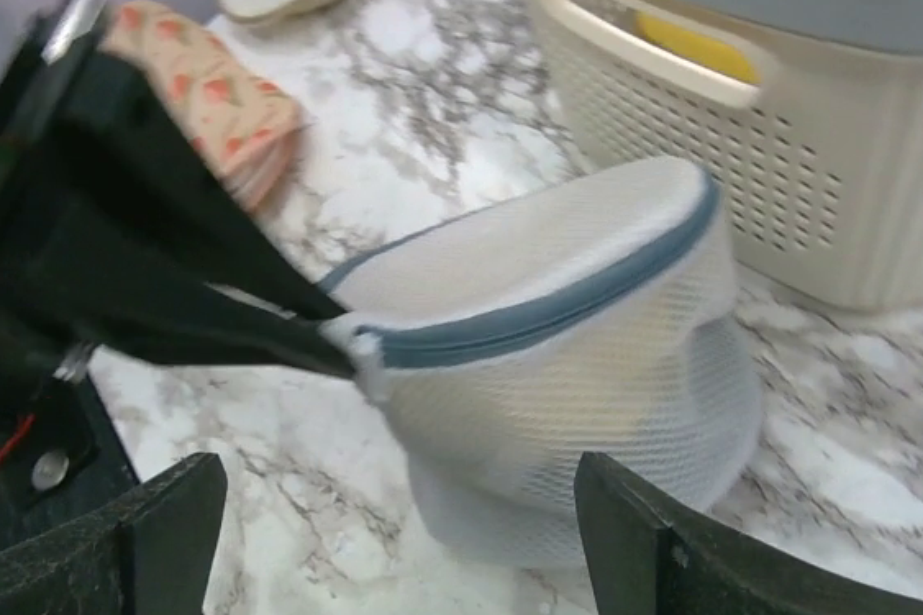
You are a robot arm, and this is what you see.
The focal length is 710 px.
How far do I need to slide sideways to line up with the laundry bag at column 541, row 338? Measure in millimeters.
About 40 mm right, I think.
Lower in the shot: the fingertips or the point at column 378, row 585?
In the shot, the point at column 378, row 585 appears lower than the fingertips.
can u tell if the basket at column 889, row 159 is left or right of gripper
I'm going with right.
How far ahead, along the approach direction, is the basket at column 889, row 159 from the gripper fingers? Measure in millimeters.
Around 124 mm to go.
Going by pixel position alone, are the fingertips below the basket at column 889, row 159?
Yes.
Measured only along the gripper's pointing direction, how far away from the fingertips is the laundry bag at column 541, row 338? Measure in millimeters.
Around 57 mm to go.
